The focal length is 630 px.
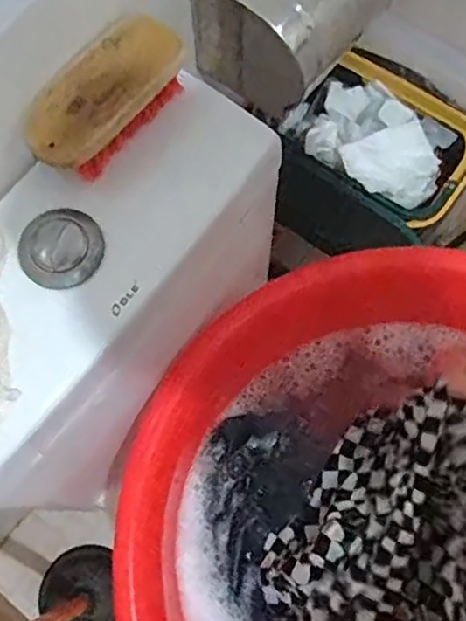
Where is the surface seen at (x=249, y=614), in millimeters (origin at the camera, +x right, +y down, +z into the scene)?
(15, 277, 573)

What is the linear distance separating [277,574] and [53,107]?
1.370ft

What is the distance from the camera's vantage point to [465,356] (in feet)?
2.120

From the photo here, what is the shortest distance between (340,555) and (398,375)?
195 millimetres

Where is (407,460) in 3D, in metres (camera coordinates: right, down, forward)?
(0.144, 0.124, 0.522)

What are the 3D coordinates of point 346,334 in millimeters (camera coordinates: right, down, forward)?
(117, 24, 656)

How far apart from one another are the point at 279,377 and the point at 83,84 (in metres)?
0.340

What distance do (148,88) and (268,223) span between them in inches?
7.47

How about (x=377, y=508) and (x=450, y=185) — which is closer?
(x=377, y=508)

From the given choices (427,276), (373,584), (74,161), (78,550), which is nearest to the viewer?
(74,161)

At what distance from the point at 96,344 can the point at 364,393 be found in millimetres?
301

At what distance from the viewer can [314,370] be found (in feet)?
2.116

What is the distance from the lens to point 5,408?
40.7 centimetres

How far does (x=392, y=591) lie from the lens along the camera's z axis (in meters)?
0.513

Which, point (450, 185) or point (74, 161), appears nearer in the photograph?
point (74, 161)

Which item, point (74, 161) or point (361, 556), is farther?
point (361, 556)

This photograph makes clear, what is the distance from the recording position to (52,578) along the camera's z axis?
0.984 m

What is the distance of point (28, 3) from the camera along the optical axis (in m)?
0.500

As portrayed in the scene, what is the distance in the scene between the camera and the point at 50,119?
42.6cm

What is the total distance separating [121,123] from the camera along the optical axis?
0.431 metres

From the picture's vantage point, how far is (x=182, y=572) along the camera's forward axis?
0.574 metres

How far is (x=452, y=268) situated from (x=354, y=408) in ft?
0.547

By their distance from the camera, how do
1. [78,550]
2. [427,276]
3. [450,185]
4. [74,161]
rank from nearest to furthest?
[74,161]
[427,276]
[450,185]
[78,550]
